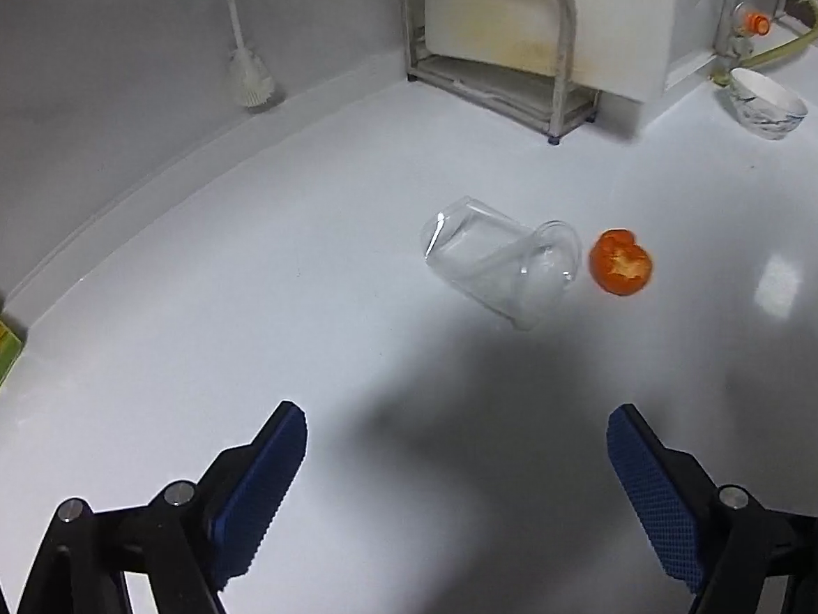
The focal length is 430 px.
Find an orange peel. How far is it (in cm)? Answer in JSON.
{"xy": [622, 261], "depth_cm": 26.8}
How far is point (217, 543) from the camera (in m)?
0.06
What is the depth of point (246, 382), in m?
0.25
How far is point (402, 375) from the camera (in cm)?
25.1
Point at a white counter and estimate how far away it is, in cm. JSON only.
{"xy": [249, 257], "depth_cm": 31.1}
